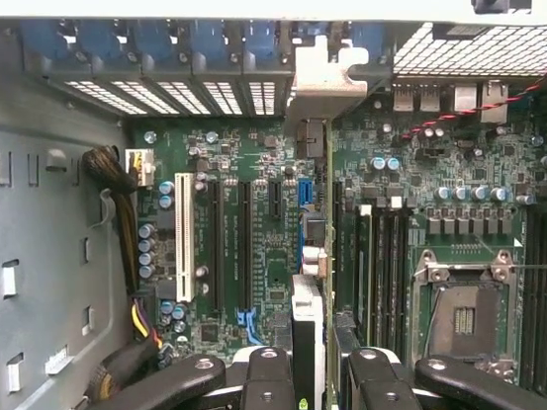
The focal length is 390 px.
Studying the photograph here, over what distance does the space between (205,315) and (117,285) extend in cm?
6.2

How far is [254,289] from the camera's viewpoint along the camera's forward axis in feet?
0.894

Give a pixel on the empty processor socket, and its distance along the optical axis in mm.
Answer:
(465, 315), 272 mm

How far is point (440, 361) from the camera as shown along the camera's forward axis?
0.325 ft

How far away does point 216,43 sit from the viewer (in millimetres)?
147

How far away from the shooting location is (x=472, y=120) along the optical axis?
9.63 inches

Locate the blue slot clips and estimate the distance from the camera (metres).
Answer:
(210,41), 0.146 metres

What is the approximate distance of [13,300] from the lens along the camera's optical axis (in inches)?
6.10

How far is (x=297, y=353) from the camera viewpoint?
139 millimetres

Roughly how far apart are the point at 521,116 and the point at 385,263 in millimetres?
142

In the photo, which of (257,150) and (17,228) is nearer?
(17,228)

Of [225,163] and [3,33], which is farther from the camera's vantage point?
[225,163]

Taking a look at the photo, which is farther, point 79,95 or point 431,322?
point 431,322

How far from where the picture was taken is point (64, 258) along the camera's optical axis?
193 millimetres

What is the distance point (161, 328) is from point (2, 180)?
0.518 feet

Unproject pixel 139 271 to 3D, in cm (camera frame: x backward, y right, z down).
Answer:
(-26.5, -9.0, 4.5)

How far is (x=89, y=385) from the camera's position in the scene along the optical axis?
0.692 feet

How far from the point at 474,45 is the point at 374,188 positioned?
0.110m

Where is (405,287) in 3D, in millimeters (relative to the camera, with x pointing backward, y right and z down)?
(-267, 92, 57)

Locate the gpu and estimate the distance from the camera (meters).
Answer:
[307,313], 0.143 meters
